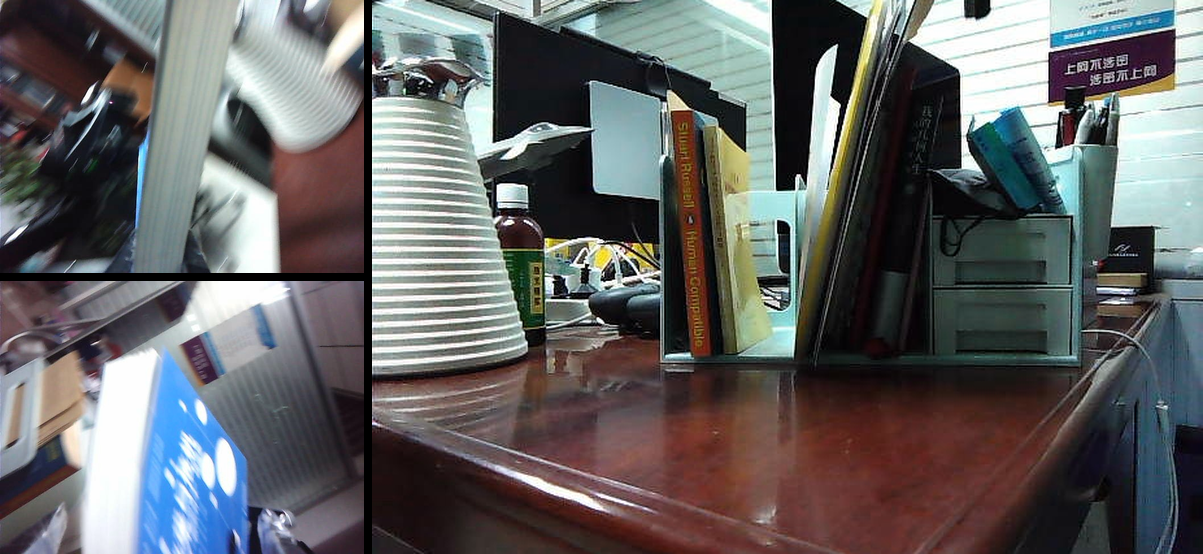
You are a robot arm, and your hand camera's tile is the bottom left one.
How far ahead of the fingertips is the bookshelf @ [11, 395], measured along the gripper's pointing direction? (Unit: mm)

Roughly 293 mm.

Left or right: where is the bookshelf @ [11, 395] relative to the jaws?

Left.

